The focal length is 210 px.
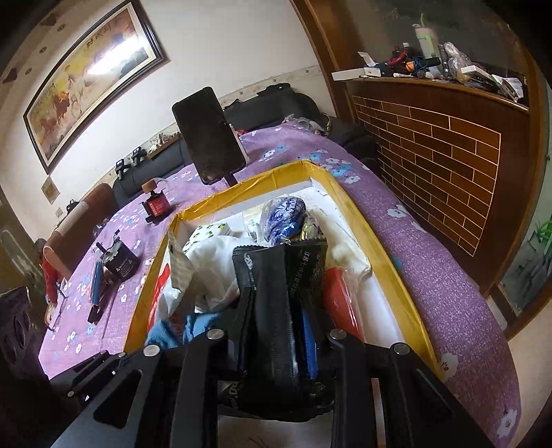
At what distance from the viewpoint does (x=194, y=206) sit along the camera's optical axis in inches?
12.31

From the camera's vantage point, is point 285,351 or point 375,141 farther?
point 375,141

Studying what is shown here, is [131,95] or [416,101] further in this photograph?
[131,95]

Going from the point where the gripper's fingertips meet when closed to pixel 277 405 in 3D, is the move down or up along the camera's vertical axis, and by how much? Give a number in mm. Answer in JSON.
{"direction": "down", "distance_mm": 32}

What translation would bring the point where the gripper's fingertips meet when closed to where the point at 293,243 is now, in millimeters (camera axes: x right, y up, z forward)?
(12, 33, 4)

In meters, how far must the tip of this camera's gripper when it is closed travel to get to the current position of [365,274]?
0.081

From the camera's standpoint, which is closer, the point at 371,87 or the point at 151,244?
the point at 151,244

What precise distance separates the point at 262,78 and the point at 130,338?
1867mm

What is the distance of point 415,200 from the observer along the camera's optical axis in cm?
85.2

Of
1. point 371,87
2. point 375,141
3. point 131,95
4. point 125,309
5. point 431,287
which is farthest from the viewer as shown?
point 131,95

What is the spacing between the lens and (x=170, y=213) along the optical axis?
0.444 m

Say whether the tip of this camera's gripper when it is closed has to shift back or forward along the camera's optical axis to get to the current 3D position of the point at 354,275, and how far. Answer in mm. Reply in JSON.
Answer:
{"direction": "forward", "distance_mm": 33}

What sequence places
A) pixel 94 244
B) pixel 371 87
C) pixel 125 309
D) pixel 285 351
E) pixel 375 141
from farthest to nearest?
pixel 375 141
pixel 371 87
pixel 94 244
pixel 125 309
pixel 285 351

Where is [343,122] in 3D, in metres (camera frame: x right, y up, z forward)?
(0.438, 0.714, 1.123)

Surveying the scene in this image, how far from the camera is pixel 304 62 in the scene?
1.315m

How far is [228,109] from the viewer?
55.87 inches

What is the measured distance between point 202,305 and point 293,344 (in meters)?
0.085

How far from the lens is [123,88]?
3.759ft

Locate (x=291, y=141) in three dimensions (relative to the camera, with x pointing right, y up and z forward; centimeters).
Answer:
(4.4, 22.1, 45.0)

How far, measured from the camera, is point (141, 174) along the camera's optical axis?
1451 millimetres

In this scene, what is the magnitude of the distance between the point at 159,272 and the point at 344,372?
9.55 inches

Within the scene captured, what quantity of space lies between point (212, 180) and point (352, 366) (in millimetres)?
315

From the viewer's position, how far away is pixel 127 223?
0.579 metres

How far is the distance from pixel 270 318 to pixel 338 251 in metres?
0.119

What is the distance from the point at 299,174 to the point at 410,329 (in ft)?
0.804

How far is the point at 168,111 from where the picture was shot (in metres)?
1.403

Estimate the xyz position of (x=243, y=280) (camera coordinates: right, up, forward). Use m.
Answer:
(-0.018, -0.026, 0.131)
